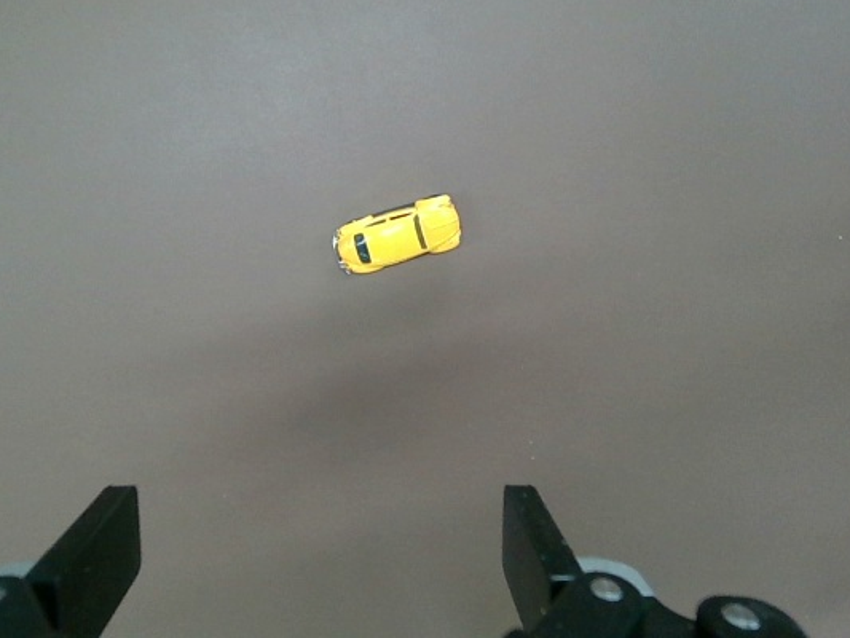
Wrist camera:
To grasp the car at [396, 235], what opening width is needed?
About 1.7 in, judging by the image.
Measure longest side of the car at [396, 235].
It's about 4.3 in long.
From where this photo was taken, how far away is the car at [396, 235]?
The car at [396, 235] sits about 20.2 in away.
